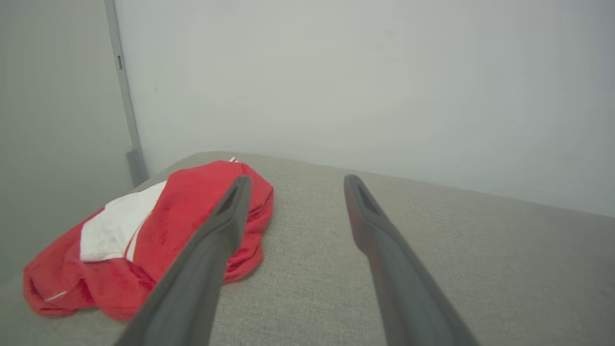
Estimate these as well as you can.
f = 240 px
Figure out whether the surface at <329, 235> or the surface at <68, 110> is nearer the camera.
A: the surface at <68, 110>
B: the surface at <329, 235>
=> B
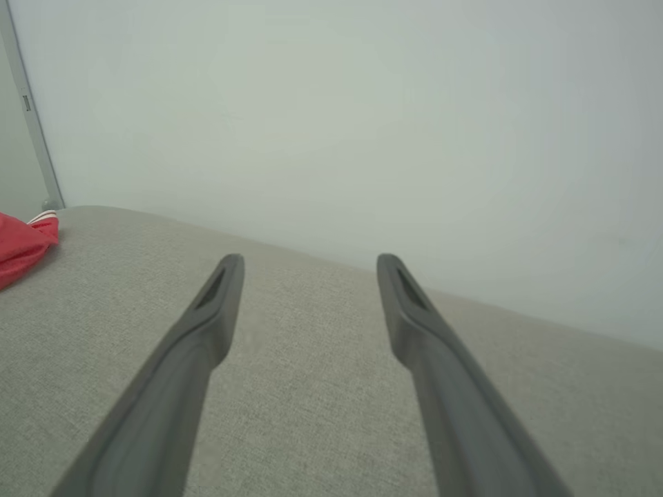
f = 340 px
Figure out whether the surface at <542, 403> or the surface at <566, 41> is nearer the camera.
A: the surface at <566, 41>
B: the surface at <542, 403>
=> B
